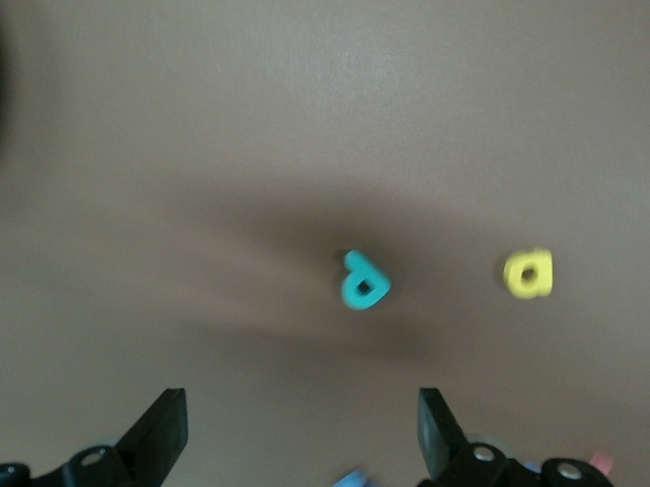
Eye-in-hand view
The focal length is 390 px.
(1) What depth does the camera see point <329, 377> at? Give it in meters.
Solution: Roughly 0.255 meters.
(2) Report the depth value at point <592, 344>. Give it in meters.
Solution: Looks like 0.245 meters.
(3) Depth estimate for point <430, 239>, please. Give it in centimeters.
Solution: Maybe 23.0 centimeters.
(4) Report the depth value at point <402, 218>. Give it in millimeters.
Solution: 227 millimeters.
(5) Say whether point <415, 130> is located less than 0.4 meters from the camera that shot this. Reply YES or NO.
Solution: YES
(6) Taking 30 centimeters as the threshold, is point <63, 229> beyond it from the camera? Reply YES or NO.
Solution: NO
